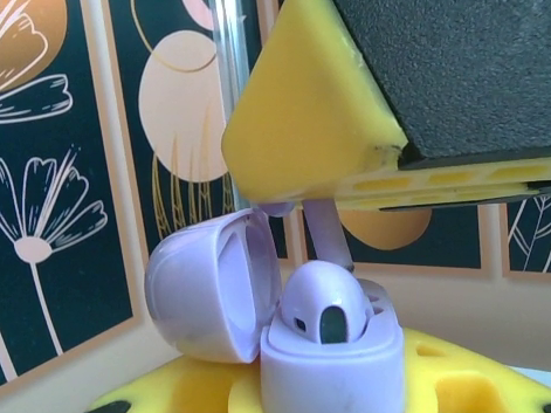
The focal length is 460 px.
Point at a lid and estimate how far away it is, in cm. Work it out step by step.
Pixel: (213, 273)
Opposite edges: (198, 223), (232, 362)
Apparent span = sqrt((232 - 198)^2 + (362 - 223)^2) = 143 px
True span: about 2.1 cm
Distance = focal length * true span / apparent span = 460 * 2.1 / 143 = 6.8 cm
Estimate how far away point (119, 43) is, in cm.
64.6
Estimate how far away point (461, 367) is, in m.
0.072
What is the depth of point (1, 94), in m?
0.507
